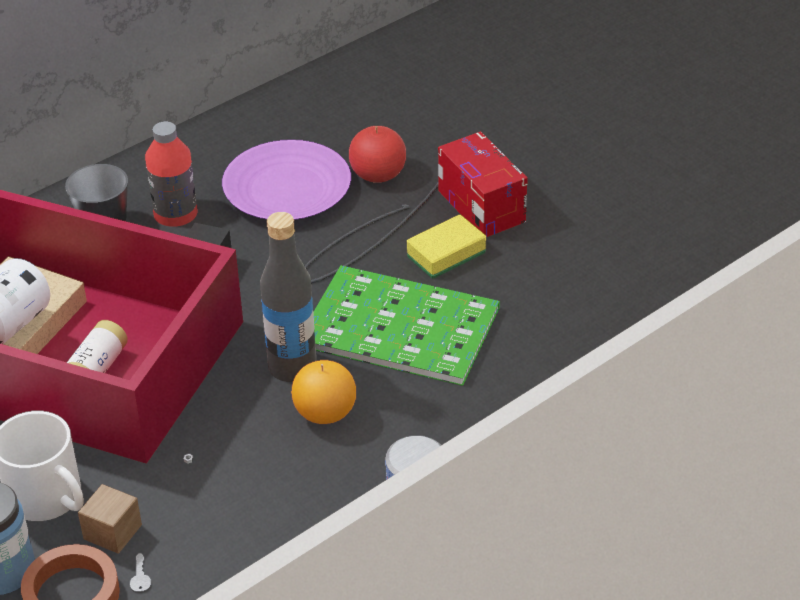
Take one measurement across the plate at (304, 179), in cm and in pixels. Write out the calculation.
Physical size ≈ 17.4 cm
Edges: (223, 179), (350, 179)
Apparent size = 350 - 223 = 127 px
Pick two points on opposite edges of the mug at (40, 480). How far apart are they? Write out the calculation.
Physical size ≈ 12.2 cm
Edges: (26, 413), (48, 519)
Apparent size = √((48 - 26)² + (519 - 413)²) = 108 px
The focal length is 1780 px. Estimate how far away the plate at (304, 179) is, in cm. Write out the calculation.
Distance from the camera = focal length × physical size / apparent size = 1780 × 17.4 / 127 = 243.9 cm
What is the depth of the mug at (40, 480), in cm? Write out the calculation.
Distance from the camera = focal length × physical size / apparent size = 1780 × 12.2 / 108 = 201.1 cm
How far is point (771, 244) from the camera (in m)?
1.917
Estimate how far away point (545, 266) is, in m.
2.321
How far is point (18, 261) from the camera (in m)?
2.180
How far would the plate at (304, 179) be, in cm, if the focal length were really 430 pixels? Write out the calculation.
Distance from the camera = focal length × physical size / apparent size = 430 × 17.4 / 127 = 58.9 cm
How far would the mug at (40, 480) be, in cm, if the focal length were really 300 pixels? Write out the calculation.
Distance from the camera = focal length × physical size / apparent size = 300 × 12.2 / 108 = 33.9 cm
